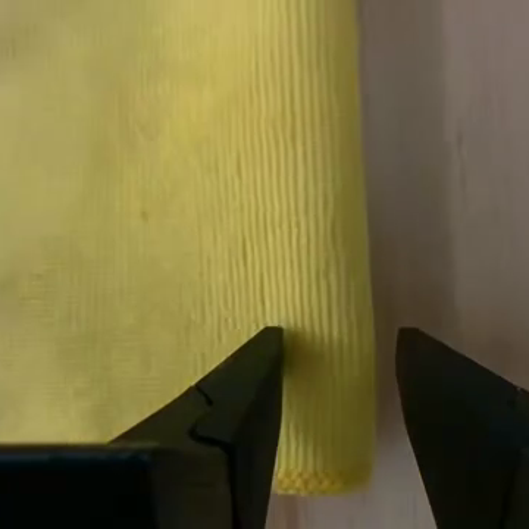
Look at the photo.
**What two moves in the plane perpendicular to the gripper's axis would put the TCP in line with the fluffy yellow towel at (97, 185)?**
2.5 in to the left, 1.3 in up

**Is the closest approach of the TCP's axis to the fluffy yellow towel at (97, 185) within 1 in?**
No

